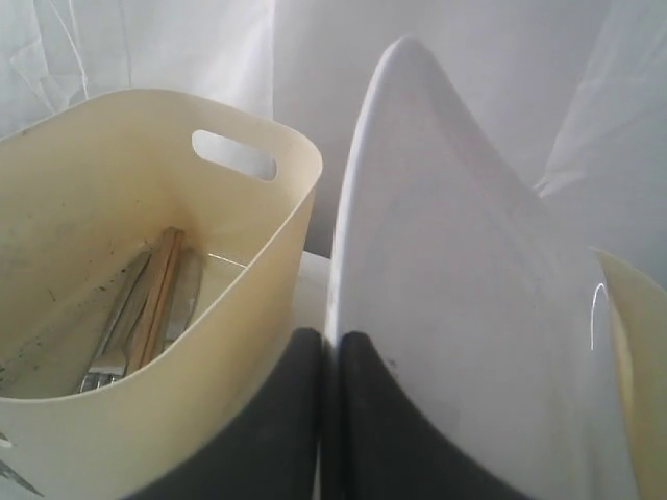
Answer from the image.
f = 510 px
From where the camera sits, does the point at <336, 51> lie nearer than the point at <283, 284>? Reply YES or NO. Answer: NO
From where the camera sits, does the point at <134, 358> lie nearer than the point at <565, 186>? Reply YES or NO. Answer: YES
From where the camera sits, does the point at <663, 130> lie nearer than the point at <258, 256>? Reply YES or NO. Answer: NO
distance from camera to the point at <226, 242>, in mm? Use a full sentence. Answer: The camera sees the point at <226, 242> at a depth of 456 millimetres.
